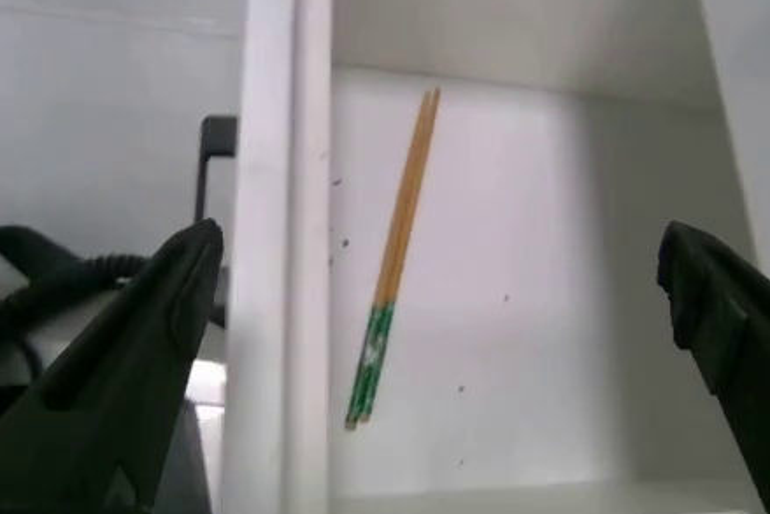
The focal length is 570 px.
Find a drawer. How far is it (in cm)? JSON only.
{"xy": [285, 200], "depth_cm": 19.5}
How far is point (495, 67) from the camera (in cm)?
39.5
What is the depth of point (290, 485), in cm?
19.7
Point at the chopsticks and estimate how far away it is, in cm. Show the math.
Pixel: (393, 262)
Edges: (355, 428), (432, 90)
Size in pixels = sqrt((432 - 355)^2 + (428 - 90)^2) = 347 px
True size ≈ 23.2 cm
Depth = focal length * true size / size in pixels = 570 * 23.2 / 347 = 38.1 cm
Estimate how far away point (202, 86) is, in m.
0.768
